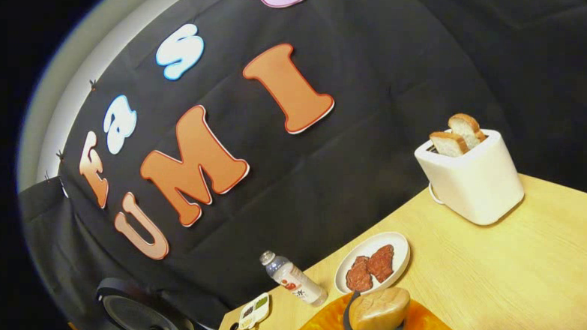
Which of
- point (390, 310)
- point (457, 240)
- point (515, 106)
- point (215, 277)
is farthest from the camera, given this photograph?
point (215, 277)

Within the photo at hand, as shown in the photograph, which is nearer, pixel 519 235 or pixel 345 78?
pixel 519 235

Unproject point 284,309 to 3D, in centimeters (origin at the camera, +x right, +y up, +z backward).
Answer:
(-6.1, -47.0, -59.4)

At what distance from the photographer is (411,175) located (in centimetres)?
70.4

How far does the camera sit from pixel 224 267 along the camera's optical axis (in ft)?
2.78

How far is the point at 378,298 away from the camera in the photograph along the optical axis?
9.3 cm

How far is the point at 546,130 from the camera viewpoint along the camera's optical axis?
414 mm

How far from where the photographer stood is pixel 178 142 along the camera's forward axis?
0.76m

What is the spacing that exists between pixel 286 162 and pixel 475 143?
1.759ft

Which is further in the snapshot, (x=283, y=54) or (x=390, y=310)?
(x=283, y=54)

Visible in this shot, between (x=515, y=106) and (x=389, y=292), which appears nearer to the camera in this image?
(x=389, y=292)

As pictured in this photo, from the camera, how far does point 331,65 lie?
0.69 metres

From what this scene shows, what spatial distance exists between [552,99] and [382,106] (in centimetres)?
53.8

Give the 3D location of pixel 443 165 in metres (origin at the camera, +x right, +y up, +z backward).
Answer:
(0.246, 0.003, -0.343)

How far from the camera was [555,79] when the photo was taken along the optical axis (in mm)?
299

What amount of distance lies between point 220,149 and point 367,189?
1.629 ft

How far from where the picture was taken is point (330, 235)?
0.76 meters

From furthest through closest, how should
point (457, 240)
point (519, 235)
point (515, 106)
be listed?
point (515, 106) → point (457, 240) → point (519, 235)

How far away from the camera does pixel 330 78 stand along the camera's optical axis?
27.31 inches

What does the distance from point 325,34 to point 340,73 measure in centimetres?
16.8

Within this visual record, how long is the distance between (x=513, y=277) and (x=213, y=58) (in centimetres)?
99.1

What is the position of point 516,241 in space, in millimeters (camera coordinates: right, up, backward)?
(347, -138, -240)

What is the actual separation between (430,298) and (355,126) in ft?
1.88
